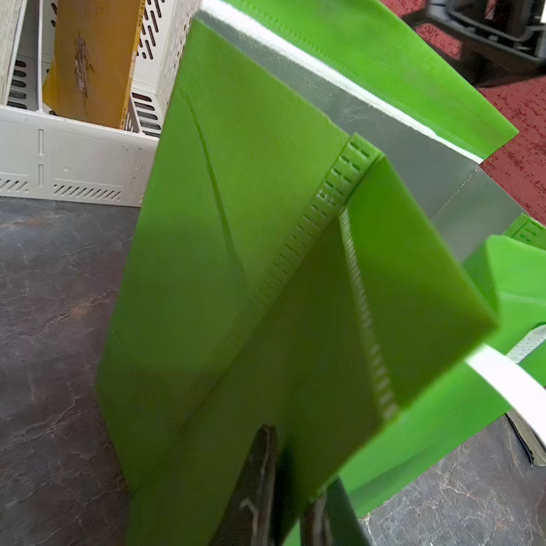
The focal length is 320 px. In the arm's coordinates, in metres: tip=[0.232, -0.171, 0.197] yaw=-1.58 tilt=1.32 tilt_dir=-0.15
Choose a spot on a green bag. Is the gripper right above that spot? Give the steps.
Green bag: pixel (280, 273)
Going straight down, the gripper lands at: (148, 538)
Error right in the picture ~ -0.013 m, ignoring height (the point only appears right of the landing spot because of the viewpoint)
Error up in the picture ~ 0.043 m
Picture right, in the arm's axes = (cos(yaw), sin(yaw)) = (cos(-1.58), sin(-1.58)) = (-0.009, -1.000)
Picture up, in the arm's axes = (-sin(yaw), cos(yaw)) = (1.000, -0.009)
Move = error right * picture right + error up * picture up = -0.013 * (-0.009, -1.000) + 0.043 * (1.000, -0.009) = (0.043, 0.013) m
Goal = tip + move = (0.232, -0.171) + (0.043, 0.013) = (0.275, -0.158) m
Distance to move = sqrt(0.043**2 + 0.013**2) = 0.045 m
Lined up (within 0.02 m)? 0.045 >= 0.02, so no
